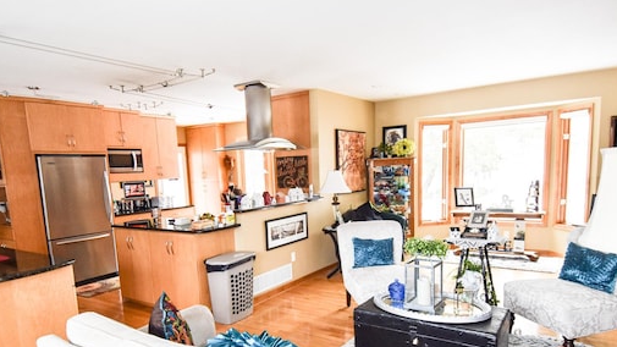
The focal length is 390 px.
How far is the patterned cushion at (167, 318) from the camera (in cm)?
185.3
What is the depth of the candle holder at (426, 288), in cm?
260.2
